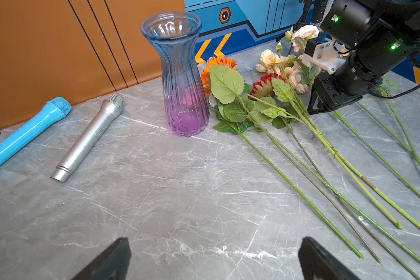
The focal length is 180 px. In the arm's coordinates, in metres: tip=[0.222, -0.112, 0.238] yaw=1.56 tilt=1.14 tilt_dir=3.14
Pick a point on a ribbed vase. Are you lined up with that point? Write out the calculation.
Ribbed vase: pixel (179, 72)
Spot straight below the gripper: (219, 278)
Gap right in the image ≈ -0.067 m
Gap up in the image ≈ 0.276 m
Image right, in the arm's axes = (cos(yaw), sin(yaw)) = (cos(1.56), sin(1.56)) = (0.011, 1.000)
Image up, in the arm's axes = (-sin(yaw), cos(yaw)) = (-1.000, 0.011)
Move = gap right × image right + gap up × image up = -0.067 × (0.011, 1.000) + 0.276 × (-1.000, 0.011) = (-0.277, -0.064) m
New position = tip + move = (0.222, -0.112) + (-0.277, -0.064) = (-0.055, -0.176) m
Distance to move = √((-0.277)² + (-0.064)²) = 0.284 m
Lined up (within 0.02 m)? 0.284 ≥ 0.02, so no
